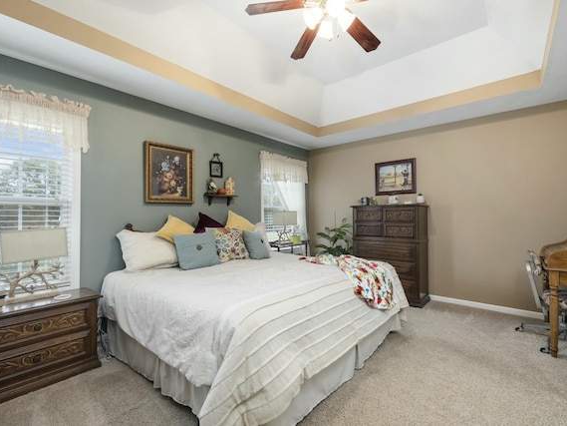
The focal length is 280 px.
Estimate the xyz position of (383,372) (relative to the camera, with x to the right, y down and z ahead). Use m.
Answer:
(0.78, 1.25, 2.16)

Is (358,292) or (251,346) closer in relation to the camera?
(251,346)

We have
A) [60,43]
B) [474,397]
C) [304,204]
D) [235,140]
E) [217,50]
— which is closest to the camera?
[474,397]

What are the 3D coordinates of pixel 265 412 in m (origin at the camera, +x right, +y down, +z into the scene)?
(-0.08, 0.98, 1.38)

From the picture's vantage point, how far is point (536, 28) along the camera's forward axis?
235 centimetres

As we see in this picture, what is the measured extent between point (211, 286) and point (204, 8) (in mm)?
2475

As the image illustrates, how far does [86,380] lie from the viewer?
2.19 meters

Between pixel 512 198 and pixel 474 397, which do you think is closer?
pixel 474 397

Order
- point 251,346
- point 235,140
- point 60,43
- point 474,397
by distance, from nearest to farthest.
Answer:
1. point 251,346
2. point 474,397
3. point 60,43
4. point 235,140

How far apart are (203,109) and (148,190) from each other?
3.86 feet

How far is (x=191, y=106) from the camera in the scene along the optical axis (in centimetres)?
341

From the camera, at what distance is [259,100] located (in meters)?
3.64

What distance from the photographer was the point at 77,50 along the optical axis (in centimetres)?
233

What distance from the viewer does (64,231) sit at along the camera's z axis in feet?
7.65

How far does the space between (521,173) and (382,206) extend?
5.62 ft

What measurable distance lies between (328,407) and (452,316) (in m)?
2.34

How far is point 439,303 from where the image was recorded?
12.7 feet

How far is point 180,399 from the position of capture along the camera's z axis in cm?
181

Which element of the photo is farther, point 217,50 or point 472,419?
point 217,50

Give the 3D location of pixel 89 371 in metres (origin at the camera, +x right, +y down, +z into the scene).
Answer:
(-1.54, 1.26, 2.31)

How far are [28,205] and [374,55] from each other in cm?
383

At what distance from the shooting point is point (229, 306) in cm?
157

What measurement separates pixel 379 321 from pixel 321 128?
324 cm
